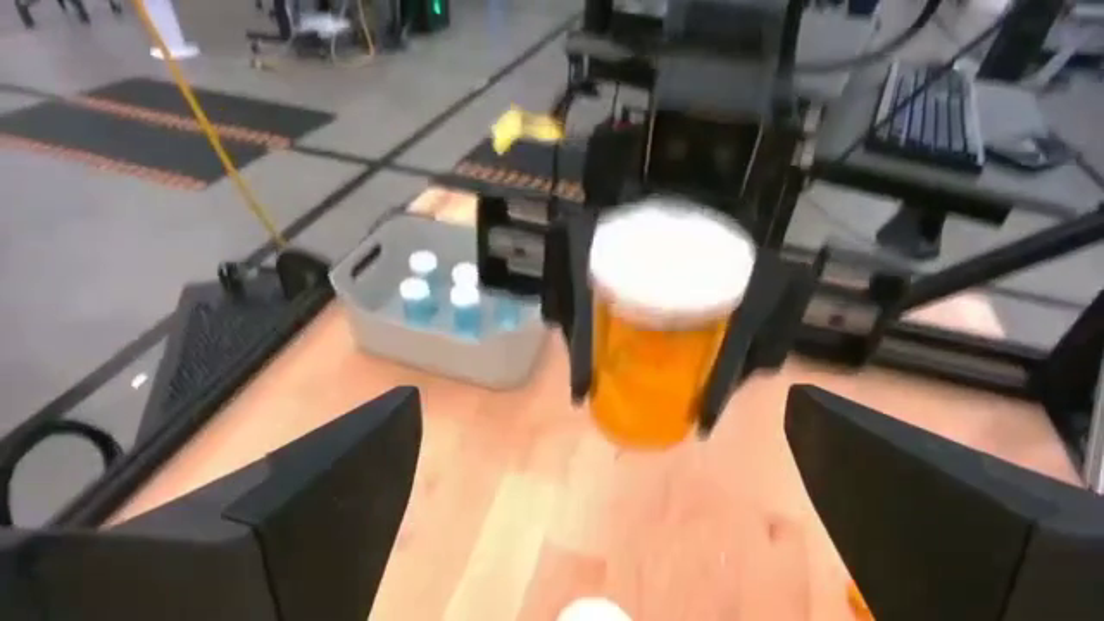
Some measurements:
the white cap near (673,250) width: 4.4 cm
